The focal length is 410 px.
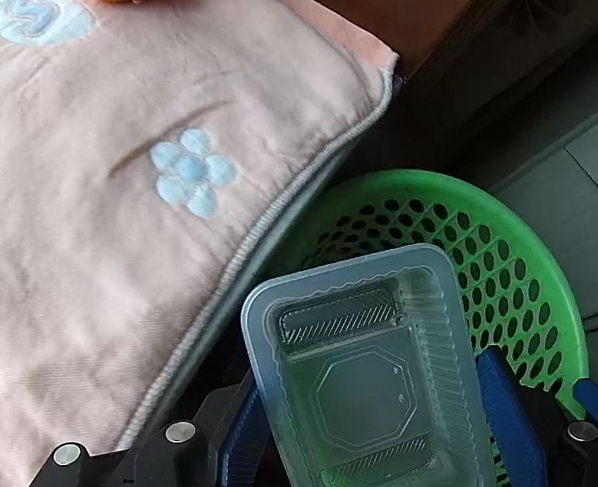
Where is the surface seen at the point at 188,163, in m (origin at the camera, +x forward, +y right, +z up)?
(0.197, -0.056, 0.039)

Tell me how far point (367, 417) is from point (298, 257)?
148mm

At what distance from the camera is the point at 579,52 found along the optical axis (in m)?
0.463

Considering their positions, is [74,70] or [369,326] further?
[74,70]

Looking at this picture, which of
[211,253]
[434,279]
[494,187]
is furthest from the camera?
[494,187]

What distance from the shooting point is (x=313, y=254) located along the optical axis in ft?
0.956

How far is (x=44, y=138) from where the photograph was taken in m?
0.177

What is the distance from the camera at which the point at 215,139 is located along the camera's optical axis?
206 millimetres

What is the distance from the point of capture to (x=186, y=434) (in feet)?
0.252

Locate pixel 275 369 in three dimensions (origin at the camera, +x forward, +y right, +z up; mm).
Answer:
(100, -7, -31)

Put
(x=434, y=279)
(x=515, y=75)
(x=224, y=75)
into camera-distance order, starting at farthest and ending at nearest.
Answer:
(x=515, y=75), (x=224, y=75), (x=434, y=279)

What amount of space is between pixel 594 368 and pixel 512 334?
671mm

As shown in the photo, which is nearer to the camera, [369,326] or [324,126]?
[369,326]

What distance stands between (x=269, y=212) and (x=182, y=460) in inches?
5.56

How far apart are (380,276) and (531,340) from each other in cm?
29.8

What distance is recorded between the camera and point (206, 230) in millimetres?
186

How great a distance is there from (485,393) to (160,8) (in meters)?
0.279

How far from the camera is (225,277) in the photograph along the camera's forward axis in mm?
181

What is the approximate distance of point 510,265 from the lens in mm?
333

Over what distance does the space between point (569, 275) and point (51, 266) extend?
734 mm

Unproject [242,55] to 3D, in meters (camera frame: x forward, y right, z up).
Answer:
(0.230, -0.038, 0.113)

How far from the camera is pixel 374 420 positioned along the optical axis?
11.4 cm

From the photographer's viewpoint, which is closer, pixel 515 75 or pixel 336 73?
pixel 336 73
